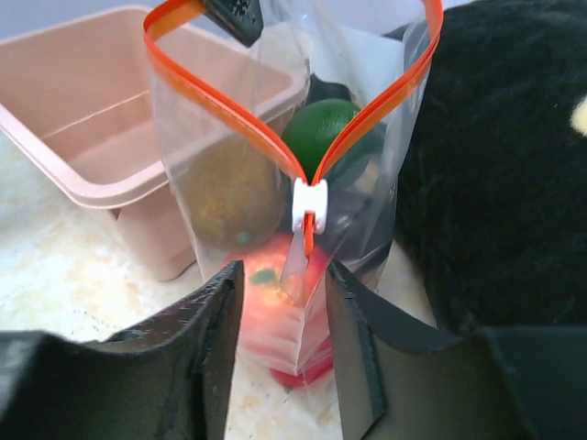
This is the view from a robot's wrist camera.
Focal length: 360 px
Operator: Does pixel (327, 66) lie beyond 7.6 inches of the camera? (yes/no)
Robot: yes
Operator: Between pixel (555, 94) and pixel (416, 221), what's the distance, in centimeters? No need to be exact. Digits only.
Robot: 13
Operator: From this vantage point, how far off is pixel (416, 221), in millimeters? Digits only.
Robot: 314
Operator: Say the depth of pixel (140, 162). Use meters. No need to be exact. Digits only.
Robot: 0.46
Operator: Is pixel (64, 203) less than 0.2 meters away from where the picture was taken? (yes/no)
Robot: no
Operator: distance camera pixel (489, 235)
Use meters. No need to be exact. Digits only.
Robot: 0.24
